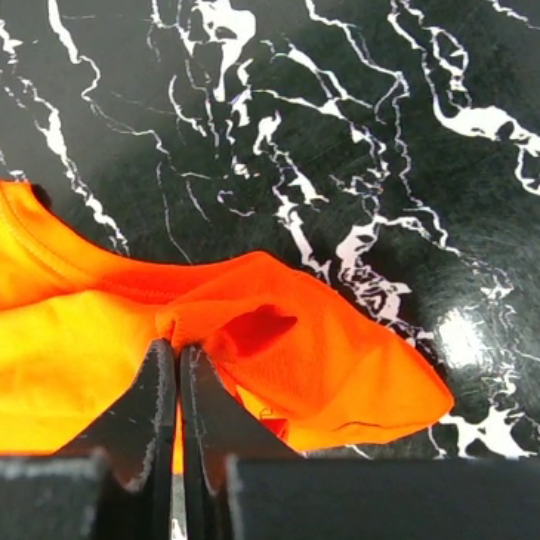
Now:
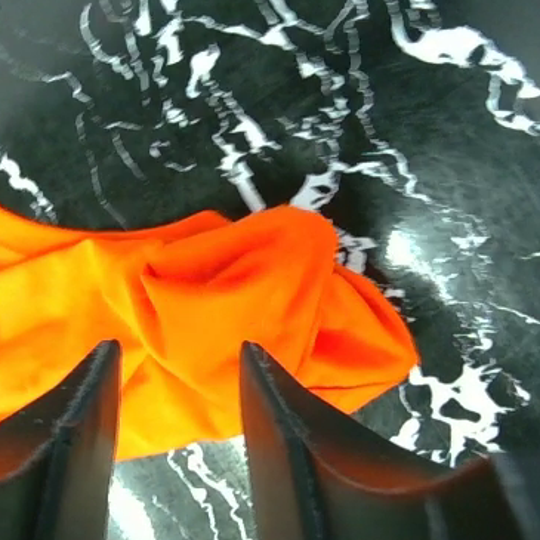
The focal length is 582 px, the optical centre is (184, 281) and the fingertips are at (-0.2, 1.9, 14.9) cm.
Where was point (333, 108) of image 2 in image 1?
[379, 169]
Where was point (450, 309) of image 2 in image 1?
[478, 354]
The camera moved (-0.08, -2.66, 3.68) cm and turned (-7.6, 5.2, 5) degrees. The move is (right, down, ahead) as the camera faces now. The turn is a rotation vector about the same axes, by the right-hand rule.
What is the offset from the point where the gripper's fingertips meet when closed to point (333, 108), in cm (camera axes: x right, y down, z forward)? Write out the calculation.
In image 1: (379, 169)
Lens distortion: small
Without the rotation = (379, 169) rotated by (7.6, -5.2, -5) degrees = (314, 76)
Parallax in y = 76 - 108 = -32 px
Pixels from centre = 76 - 281 = -205 px
Depth = (focal length * move down - pixels from centre * move ahead) / parallax = (582 * (-2.66) - (-205) * 3.68) / (-32) = (-1548.12 - (-754.4)) / (-32) = -793.72 / (-32) = 24.8 cm
Right of the camera = (x - centre x) * depth / focal length = (333 - 184) * 24.8 / 582 = 6.3 cm
Down from the camera = (y - centre y) * depth / focal length = (108 - 281) * 24.8 / 582 = -7.4 cm
Offset = (right, down, depth) - fingertips = (6.3, -7.4, 24.8) - (-0.2, 1.9, 14.9) = (6.5, -9.3, 9.9) cm
Would the fingertips close on that exact spot? no
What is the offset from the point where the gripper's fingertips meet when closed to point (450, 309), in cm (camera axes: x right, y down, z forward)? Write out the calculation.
In image 1: (478, 354)
Lens distortion: small
Without the rotation = (478, 354) rotated by (7.6, -5.2, -5) degrees = (415, 253)
Parallax in y = 253 - 309 = -56 px
Pixels from centre = 253 - 281 = -28 px
Depth = (focal length * move down - pixels from centre * move ahead) / parallax = (582 * (-2.66) - (-28) * 3.68) / (-56) = (-1548.12 - (-103.04)) / (-56) = -1445.08 / (-56) = 25.8 cm
Right of the camera = (x - centre x) * depth / focal length = (450 - 184) * 25.8 / 582 = 11.8 cm
Down from the camera = (y - centre y) * depth / focal length = (309 - 281) * 25.8 / 582 = 1.2 cm
Offset = (right, down, depth) - fingertips = (11.8, 1.2, 25.8) - (-0.2, 1.9, 14.9) = (12.0, -0.7, 10.9) cm
Would the fingertips close on that exact spot? no
